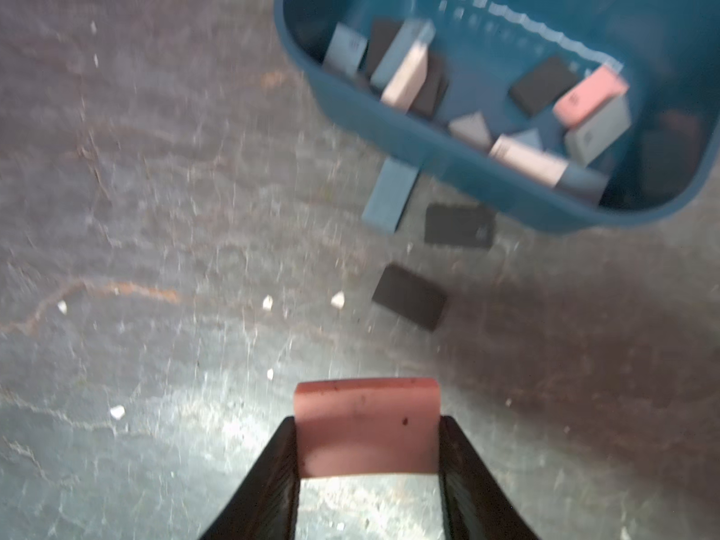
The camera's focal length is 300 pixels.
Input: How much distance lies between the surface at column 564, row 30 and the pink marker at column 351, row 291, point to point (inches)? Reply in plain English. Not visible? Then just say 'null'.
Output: null
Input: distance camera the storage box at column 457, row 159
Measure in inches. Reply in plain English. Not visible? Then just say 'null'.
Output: Estimated at 6.3 in.
